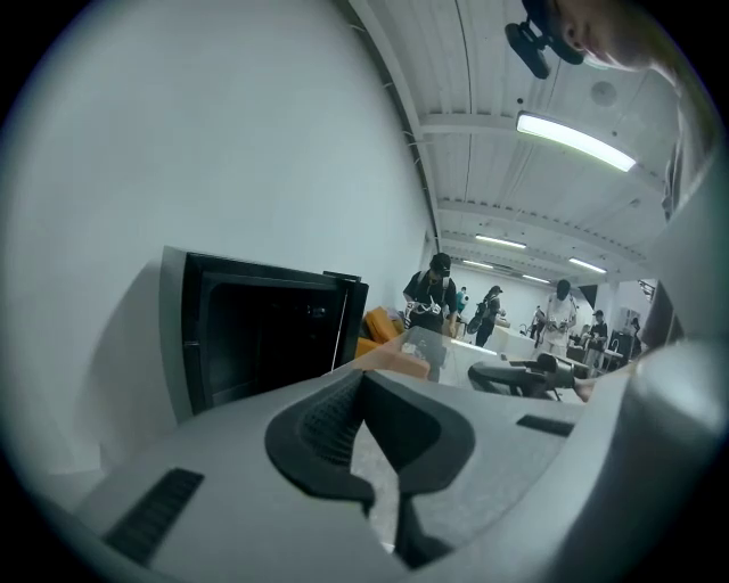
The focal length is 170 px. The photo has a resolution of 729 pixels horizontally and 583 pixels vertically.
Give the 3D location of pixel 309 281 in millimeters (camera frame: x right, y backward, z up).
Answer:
(-107, -338, 17)

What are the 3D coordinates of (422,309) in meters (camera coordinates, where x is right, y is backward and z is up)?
(0.574, -1.596, -0.185)

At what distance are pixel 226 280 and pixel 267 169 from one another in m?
0.565

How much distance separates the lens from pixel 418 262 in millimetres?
3263

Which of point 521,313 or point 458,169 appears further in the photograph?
point 521,313

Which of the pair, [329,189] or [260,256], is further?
[329,189]

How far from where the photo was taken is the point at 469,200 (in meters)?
2.551

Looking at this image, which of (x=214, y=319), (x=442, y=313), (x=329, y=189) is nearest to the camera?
(x=214, y=319)

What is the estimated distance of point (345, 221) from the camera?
1002 millimetres

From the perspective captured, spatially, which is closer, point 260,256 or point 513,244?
point 260,256

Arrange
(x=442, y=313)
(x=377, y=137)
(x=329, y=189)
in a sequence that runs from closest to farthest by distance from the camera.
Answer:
(x=329, y=189)
(x=377, y=137)
(x=442, y=313)

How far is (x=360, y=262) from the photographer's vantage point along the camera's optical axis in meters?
1.280

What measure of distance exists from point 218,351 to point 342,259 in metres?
0.815

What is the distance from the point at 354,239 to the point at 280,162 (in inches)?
26.49

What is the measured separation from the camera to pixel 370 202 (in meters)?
1.198

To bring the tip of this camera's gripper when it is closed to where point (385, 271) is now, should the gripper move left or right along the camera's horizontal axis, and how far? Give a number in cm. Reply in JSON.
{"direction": "right", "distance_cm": 23.7}

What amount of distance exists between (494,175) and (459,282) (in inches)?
166.69

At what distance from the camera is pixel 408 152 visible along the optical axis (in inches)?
63.11

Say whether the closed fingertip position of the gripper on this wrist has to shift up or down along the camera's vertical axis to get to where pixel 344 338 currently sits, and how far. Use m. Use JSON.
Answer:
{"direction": "down", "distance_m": 0.080}

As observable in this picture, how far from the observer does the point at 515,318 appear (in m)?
4.658

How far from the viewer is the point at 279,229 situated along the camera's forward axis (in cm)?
63.9

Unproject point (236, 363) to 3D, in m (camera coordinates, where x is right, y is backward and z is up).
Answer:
(-0.444, -0.501, -0.261)

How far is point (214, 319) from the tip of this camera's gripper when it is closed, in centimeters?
54.7

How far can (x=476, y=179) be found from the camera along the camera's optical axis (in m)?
1.966

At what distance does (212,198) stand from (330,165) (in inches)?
23.70

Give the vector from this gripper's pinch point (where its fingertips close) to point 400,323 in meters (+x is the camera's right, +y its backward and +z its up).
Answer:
(0.428, -1.812, -0.337)

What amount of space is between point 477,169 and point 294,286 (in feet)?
8.947
